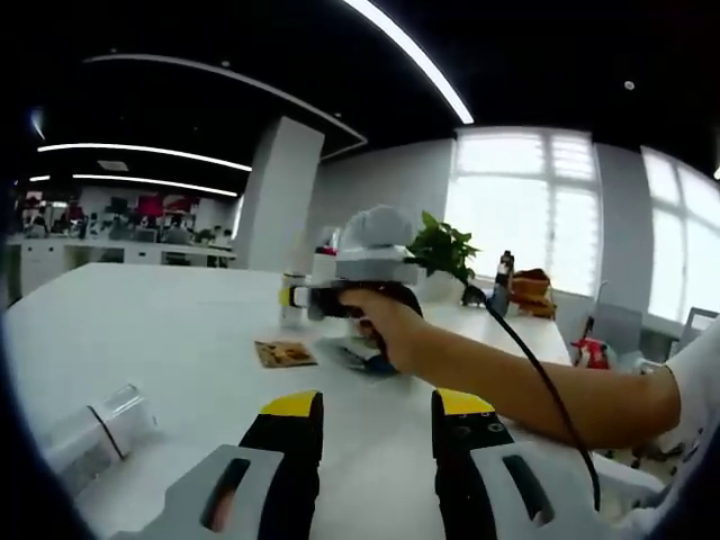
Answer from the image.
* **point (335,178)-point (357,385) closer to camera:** Point (357,385).
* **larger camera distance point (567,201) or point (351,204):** Point (351,204).
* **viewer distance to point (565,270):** 1.71 m.
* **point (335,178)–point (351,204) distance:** 0.74 m.
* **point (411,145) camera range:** 2.80 m.
